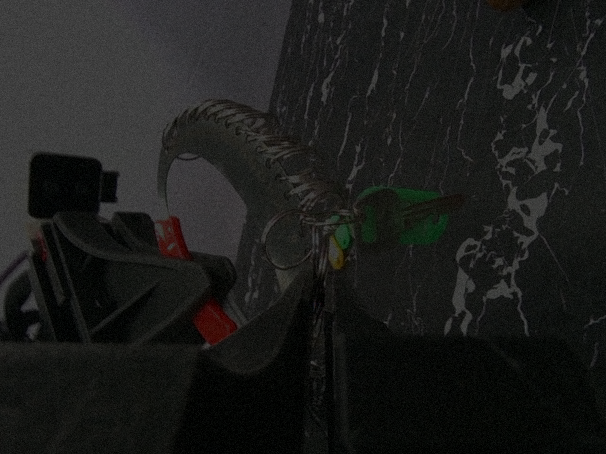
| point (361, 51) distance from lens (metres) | 0.457 |
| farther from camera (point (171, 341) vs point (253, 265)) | point (253, 265) |
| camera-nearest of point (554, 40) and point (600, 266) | point (600, 266) |
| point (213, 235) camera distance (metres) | 0.785 |
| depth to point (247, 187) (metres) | 0.183 |
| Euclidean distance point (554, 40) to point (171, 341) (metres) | 0.267 |
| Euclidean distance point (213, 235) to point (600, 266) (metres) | 0.677 |
